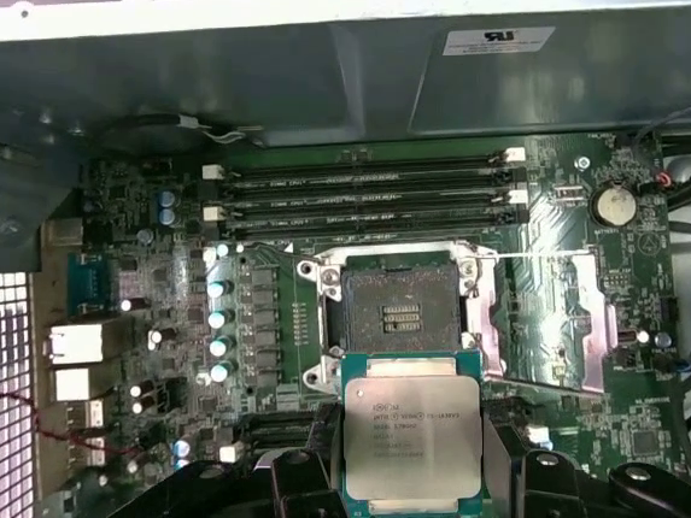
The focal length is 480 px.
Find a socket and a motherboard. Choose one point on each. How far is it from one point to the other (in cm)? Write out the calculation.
Socket: pixel (402, 313), depth ≈ 24.3 cm
Motherboard: pixel (550, 242), depth ≈ 24.8 cm
Difference in the image plane ≈ 8.5 cm
Depth difference = 24.8 - 24.3 = 0.5 cm
Total distance = sqrt(difference in the image plane^2 + depth difference^2) = sqrt(8.5^2 + 0.5^2) = 8.5 cm
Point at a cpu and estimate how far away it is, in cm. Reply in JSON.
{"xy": [411, 440], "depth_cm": 14.9}
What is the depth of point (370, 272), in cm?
24.3
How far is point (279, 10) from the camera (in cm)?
9.8
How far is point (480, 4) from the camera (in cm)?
9.9
